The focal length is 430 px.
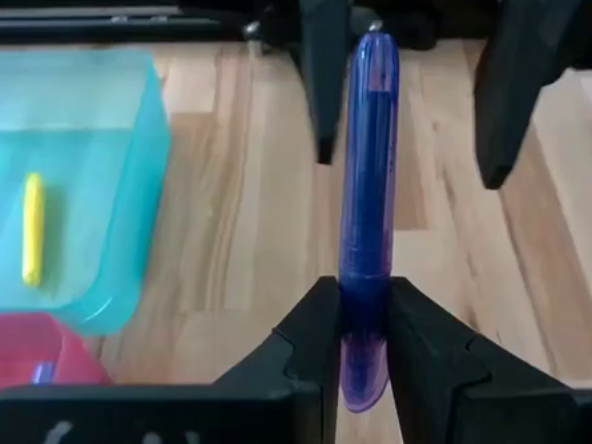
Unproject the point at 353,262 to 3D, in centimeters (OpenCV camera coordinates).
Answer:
(1.3, 0.9, 9.5)

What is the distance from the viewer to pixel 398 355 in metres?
0.087

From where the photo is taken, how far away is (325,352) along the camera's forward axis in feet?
0.219

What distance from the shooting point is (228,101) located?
0.368 m

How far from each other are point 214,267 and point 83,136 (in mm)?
165

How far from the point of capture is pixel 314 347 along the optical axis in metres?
0.068

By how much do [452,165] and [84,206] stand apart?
27.4 cm

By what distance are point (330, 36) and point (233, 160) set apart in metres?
0.235

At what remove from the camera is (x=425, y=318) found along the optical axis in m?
0.080

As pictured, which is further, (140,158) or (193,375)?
(140,158)

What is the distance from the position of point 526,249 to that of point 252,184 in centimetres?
19.9

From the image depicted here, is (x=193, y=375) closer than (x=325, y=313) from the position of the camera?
No

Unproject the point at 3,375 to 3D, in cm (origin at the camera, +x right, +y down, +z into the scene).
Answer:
(-17.1, 9.0, 26.3)

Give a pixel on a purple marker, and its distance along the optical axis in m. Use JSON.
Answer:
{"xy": [365, 182], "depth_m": 0.090}

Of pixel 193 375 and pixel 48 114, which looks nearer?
pixel 193 375

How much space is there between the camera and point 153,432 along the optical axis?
3.6 centimetres

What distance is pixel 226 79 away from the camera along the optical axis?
0.382 metres

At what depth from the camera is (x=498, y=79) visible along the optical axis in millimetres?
107
